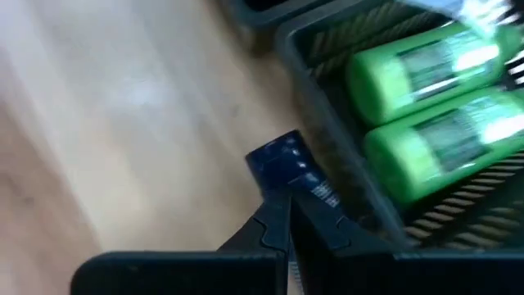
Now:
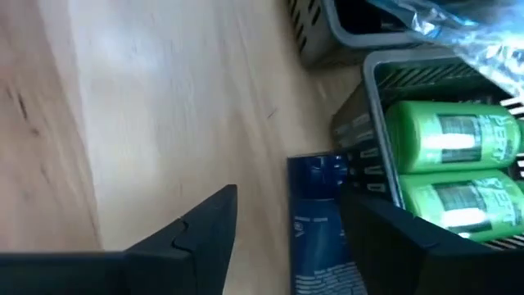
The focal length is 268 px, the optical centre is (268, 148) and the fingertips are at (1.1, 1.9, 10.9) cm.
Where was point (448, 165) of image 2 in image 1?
[424, 101]
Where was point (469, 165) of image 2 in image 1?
[449, 93]
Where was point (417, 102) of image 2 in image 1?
[368, 51]
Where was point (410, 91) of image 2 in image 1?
[358, 42]
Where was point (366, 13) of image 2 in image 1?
out of view
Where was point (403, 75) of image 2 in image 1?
[335, 32]
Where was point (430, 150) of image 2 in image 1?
[399, 93]
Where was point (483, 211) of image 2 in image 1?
[475, 135]
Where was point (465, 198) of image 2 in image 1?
[453, 129]
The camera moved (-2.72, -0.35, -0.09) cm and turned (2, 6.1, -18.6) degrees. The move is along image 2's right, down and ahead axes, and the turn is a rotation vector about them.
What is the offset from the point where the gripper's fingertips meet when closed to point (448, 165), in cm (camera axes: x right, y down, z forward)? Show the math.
Match in image 1: (424, 101)
Lens distortion: small
With the camera's turn undone = (424, 101) rotated by (-2, -6.1, 18.6) degrees = (393, 157)
Shift in x = 393 - 448 = -55 px
Pixels from centre = 393 - 268 = 125 px
Depth = (focal length * move right - pixels from centre * move ahead) / shift = (268 * (-2.72) - 125 * (-0.09)) / (-55) = (-728.96 - (-11.25)) / (-55) = -717.71 / (-55) = 13.0 cm
Right of the camera = (x - centre x) * depth / focal length = (448 - 268) * 13.0 / 268 = 8.7 cm
Down from the camera = (y - centre y) * depth / focal length = (165 - 148) * 13.0 / 268 = 0.8 cm
From the fingertips = (right, down, depth) - fingertips = (8.7, 0.8, 13.0) - (1.1, 1.9, 10.9) = (7.6, -1.1, 2.1) cm
Would the fingertips close on that exact spot? no
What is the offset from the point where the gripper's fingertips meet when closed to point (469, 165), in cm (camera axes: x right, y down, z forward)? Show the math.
Match in image 1: (449, 93)
Lens distortion: small
With the camera's turn undone = (449, 93) rotated by (-2, -6.1, 18.6) degrees = (416, 158)
Shift in x = 416 - 469 = -53 px
Pixels from centre = 416 - 268 = 148 px
Depth = (focal length * move right - pixels from centre * move ahead) / shift = (268 * (-2.72) - 148 * (-0.09)) / (-53) = (-728.96 - (-13.32)) / (-53) = -715.64 / (-53) = 13.5 cm
Right of the camera ≈ 10.3 cm
Down from the camera ≈ 0.9 cm
From the fingertips = (right, down, depth) - fingertips = (10.3, 0.9, 13.5) - (1.1, 1.9, 10.9) = (9.2, -1.0, 2.6) cm
Would the fingertips close on that exact spot? no
